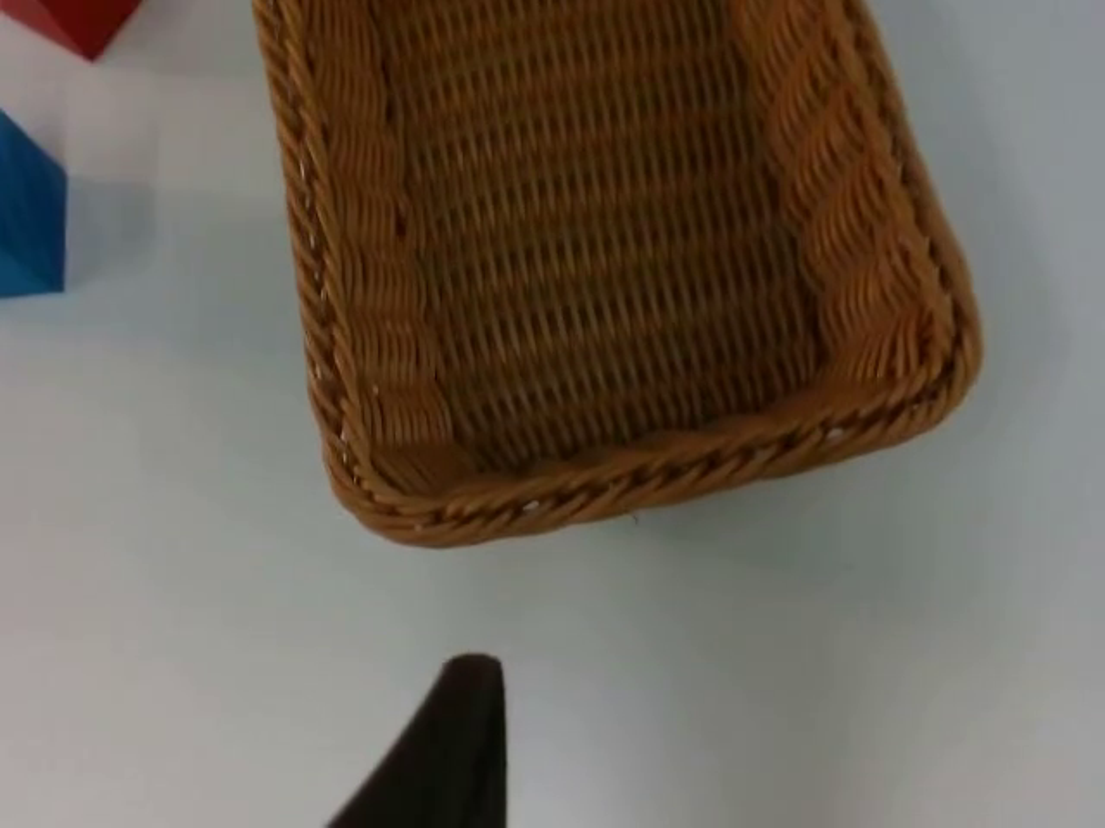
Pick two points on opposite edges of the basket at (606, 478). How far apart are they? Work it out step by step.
True span ~ 19.0 cm
Edge pixels: (297, 282), (932, 190)
Apparent span = sqrt((932 - 297)**2 + (282 - 190)**2) = 642 px
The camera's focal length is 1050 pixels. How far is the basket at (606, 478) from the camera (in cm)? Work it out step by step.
Distance from the camera = focal length * true span / apparent span = 1050 * 19.0 / 642 = 31.1 cm
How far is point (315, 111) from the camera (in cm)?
33.1
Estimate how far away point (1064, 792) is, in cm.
32.9
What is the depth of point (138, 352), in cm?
37.8
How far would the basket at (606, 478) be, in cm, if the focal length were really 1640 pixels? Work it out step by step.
Distance from the camera = focal length * true span / apparent span = 1640 * 19.0 / 642 = 48.5 cm
